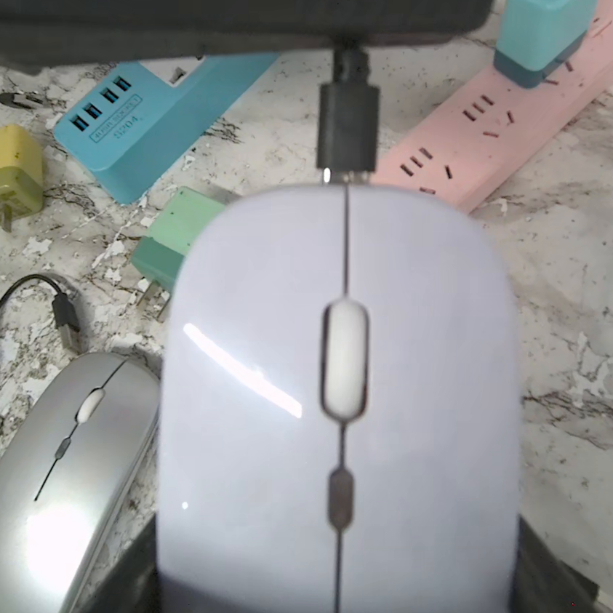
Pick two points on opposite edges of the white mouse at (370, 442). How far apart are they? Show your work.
Physical size ≈ 5.2 cm
Endpoints: (158, 442), (518, 442)
Size in pixels = 518 - 158 = 360 px
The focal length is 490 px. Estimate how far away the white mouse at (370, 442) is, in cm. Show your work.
Distance from the camera = focal length · physical size / size in pixels = 490 · 5.2 / 360 = 7.1 cm
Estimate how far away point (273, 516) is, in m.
0.07
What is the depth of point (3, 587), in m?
0.19
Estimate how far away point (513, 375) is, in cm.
7.1
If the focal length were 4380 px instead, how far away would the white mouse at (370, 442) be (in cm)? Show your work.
Distance from the camera = focal length · physical size / size in pixels = 4380 · 5.2 / 360 = 63.3 cm
